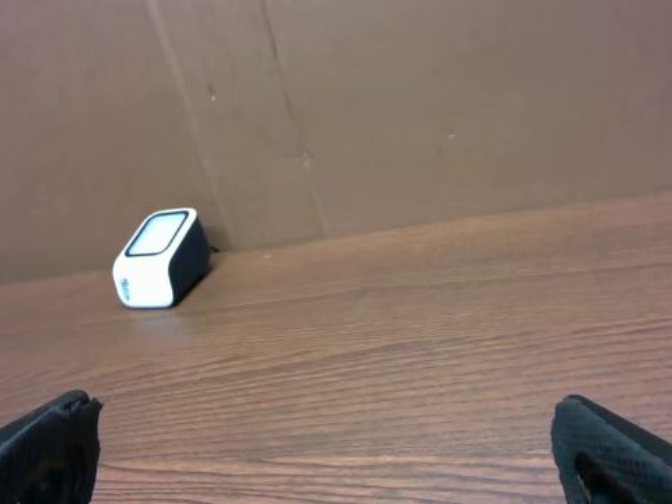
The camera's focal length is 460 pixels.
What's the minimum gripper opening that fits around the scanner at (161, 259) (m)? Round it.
That'd be about 0.14 m.
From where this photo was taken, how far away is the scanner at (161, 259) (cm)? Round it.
The scanner at (161, 259) sits about 56 cm away.
